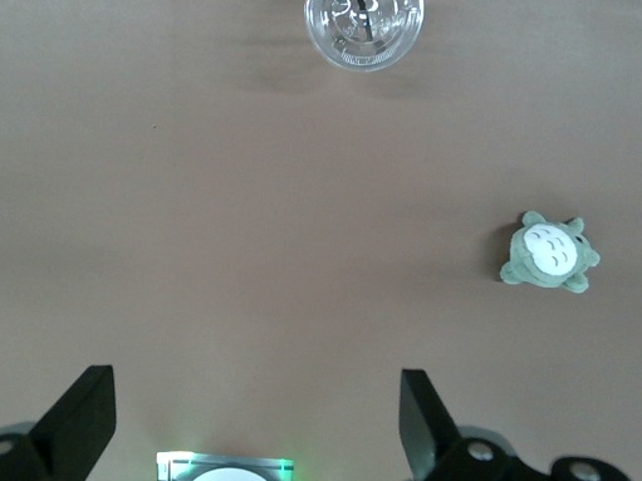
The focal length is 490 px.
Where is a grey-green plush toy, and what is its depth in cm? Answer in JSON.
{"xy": [552, 255], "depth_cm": 54.2}
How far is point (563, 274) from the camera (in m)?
0.54
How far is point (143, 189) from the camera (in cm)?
59.0
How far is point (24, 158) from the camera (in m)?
0.58
